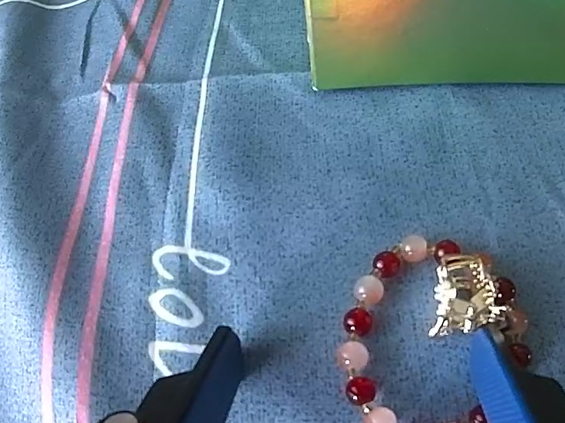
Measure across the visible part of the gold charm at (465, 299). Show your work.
Real size ≈ 2.2 cm
Edges: (460, 254), (469, 332)
Size in the image = √((469 - 460)² + (332 - 254)²) = 79 px
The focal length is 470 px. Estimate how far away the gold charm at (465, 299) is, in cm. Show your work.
Depth = focal length × real size / size in the image = 470 × 2.2 / 79 = 13.1 cm
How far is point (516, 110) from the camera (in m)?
0.171
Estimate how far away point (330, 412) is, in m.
0.118
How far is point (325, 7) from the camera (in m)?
0.139
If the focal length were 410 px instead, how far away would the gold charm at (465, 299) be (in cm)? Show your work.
Depth = focal length × real size / size in the image = 410 × 2.2 / 79 = 11.4 cm
